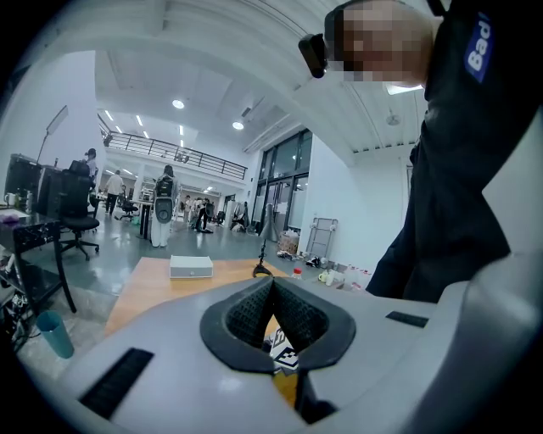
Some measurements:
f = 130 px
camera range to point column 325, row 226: 298.2 cm
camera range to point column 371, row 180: 230.8 cm
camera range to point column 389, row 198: 200.8 cm
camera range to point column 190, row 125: 396.1 cm
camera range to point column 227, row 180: 559.9 cm
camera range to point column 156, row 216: 165.3 cm
